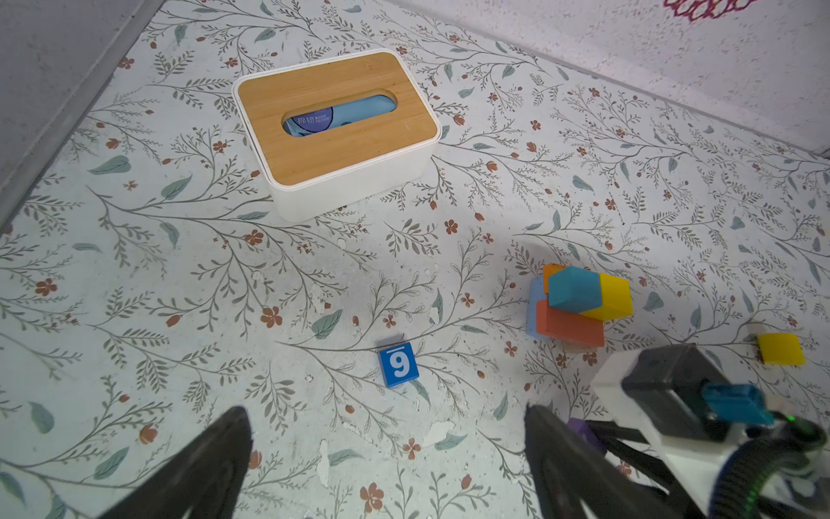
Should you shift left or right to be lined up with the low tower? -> right
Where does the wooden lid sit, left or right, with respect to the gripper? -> left
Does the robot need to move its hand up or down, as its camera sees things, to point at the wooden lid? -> up
